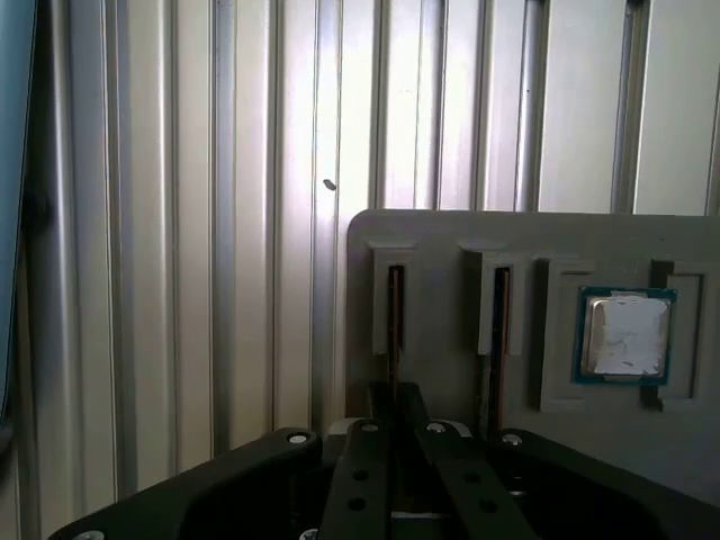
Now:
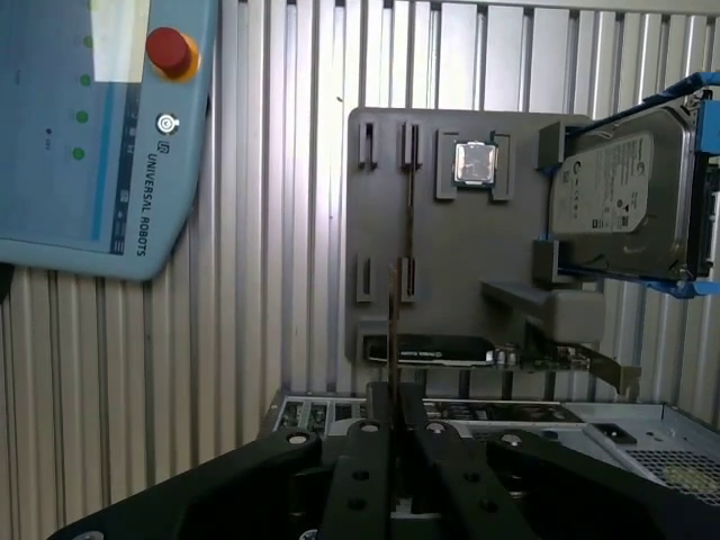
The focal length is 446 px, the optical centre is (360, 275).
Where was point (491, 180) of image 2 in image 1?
[659, 372]
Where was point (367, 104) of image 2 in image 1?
[388, 203]
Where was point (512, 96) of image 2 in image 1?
[692, 180]
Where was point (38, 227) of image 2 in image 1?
out of view
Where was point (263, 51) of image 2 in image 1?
[164, 90]
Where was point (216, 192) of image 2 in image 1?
[73, 386]
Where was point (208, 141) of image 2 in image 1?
[51, 282]
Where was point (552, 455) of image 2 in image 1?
on the gripper
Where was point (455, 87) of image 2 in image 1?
[573, 163]
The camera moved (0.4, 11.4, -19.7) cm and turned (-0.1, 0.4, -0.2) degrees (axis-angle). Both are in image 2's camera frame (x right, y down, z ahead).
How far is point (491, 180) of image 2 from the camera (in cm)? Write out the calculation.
In image 1: (659, 372)
Lens distortion: small
Without the rotation = (659, 372) rotated by (0.1, -0.4, 0.2) degrees = (654, 372)
Parallax in y = 372 - 180 = 192 px
Pixels from centre = 372 - 275 = 97 px
Depth = (focal length * move down - pixels from centre * move ahead) / parallax = (446 * 11.4 - 97 * (-19.7)) / 192 = (5084.4 - (-1910.9)) / 192 = 6995.3 / 192 = 36.4 cm
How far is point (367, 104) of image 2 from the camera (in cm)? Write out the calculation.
In image 1: (388, 203)
Lens distortion: small
Without the rotation = (388, 203) rotated by (0.1, -0.4, 0.2) degrees = (385, 202)
Parallax in y = 202 - 104 = 98 px
Pixels from centre = 202 - 275 = -73 px
Depth = (focal length * move down - pixels from centre * move ahead) / parallax = (446 * 11.4 - (-73) * (-19.7)) / 98 = (5084.4 - 1438.1) / 98 = 3646.3 / 98 = 37.2 cm
